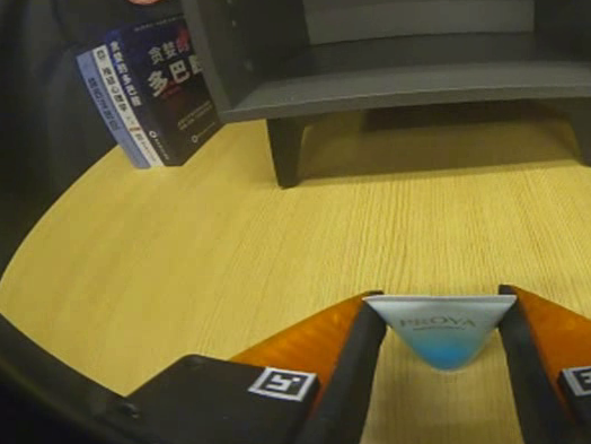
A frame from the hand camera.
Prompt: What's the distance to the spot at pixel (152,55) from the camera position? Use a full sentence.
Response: From the viewpoint of this photo, the spot at pixel (152,55) is 50.7 cm away.

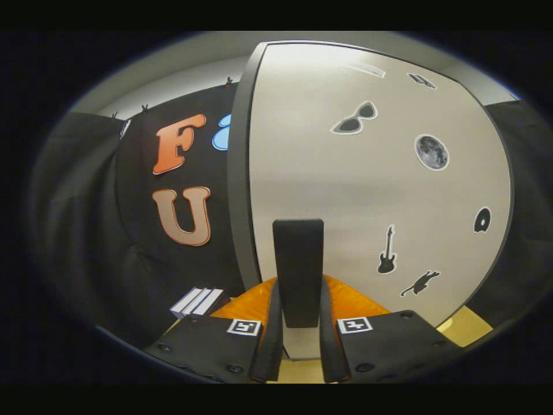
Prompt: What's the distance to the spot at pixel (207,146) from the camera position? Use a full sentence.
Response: From the viewpoint of this photo, the spot at pixel (207,146) is 74.7 cm away.

